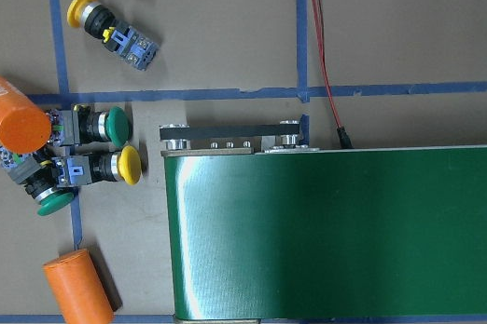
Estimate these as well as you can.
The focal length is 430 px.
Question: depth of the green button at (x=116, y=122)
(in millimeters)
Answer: In this image, the depth of the green button at (x=116, y=122) is roughly 412 mm.

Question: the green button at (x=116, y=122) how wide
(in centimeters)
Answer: The green button at (x=116, y=122) measures 2.4 cm across.

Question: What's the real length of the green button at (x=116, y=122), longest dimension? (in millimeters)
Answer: Based on the photo, the length of the green button at (x=116, y=122) is estimated at 37 mm.

